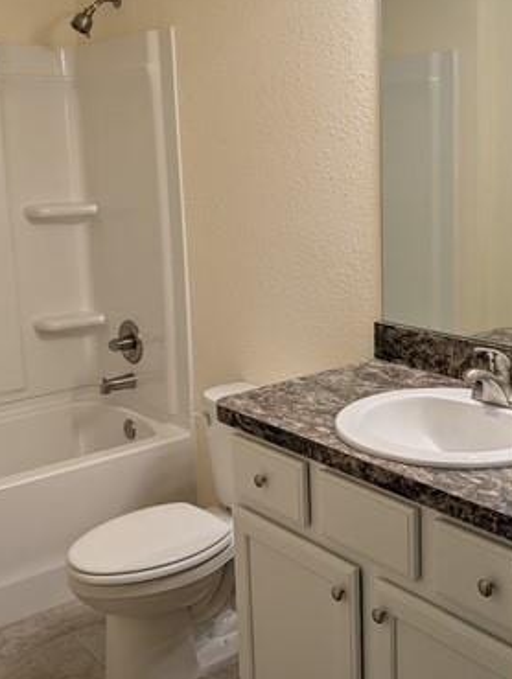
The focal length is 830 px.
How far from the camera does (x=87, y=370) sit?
3.59 m

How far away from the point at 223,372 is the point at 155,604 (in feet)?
2.92

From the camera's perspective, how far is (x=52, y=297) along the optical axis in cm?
350

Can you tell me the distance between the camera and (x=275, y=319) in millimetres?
2610

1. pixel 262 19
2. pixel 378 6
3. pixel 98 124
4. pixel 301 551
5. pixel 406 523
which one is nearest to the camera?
pixel 406 523

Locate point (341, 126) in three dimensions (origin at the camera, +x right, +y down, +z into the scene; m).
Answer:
(0.23, -0.58, 2.24)

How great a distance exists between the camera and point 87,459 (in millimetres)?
2898

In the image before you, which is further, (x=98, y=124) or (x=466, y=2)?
(x=98, y=124)

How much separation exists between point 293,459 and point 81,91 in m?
2.25

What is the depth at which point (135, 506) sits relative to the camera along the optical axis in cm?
301

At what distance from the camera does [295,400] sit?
6.14 ft

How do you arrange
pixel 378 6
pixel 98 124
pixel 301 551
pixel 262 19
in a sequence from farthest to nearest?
pixel 98 124
pixel 262 19
pixel 378 6
pixel 301 551

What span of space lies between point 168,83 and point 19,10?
2.92ft

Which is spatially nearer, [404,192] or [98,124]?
[404,192]

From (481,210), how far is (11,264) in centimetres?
210

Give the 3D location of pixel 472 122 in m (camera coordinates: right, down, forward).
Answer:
(0.51, -0.51, 1.90)

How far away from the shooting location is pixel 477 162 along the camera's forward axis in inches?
75.2

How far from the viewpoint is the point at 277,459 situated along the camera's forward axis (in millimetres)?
1737

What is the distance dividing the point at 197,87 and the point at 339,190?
2.54ft

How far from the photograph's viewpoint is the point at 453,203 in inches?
78.3

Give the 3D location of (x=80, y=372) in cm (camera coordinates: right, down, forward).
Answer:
(-73, 13, 358)

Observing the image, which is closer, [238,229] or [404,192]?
[404,192]

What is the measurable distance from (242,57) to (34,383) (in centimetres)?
165
